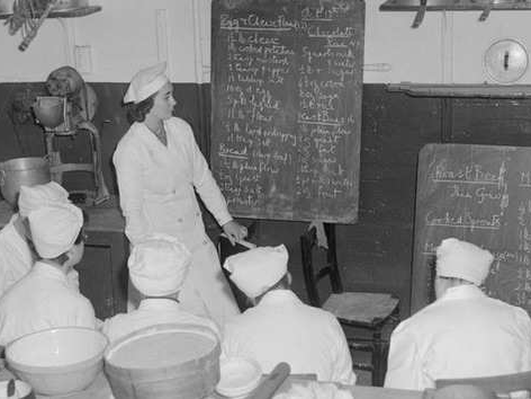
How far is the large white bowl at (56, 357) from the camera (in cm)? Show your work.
Opposite edges: (5, 360), (103, 360)
True size ≈ 29.0 cm
Apparent size = 103 - 5 = 98 px
Focal length ≈ 990 px
Depth = focal length * true size / apparent size = 990 * 29.0 / 98 = 293.0 cm
